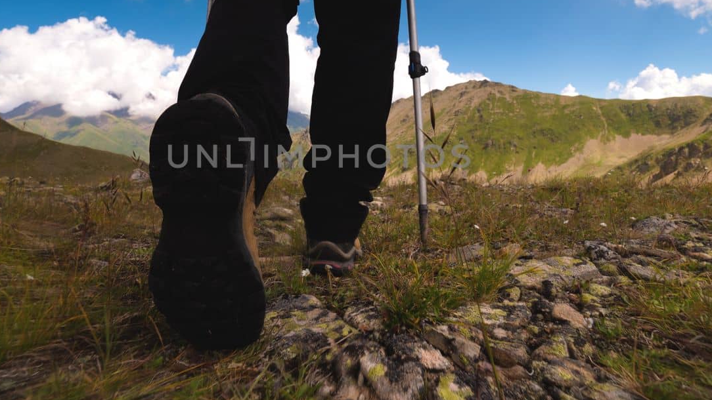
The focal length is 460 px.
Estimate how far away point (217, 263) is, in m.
0.53
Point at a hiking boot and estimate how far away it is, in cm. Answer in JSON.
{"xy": [205, 223], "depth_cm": 54.3}
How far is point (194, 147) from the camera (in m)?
0.56
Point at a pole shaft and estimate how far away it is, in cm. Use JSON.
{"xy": [416, 101], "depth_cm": 117.9}
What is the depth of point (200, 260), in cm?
52.5
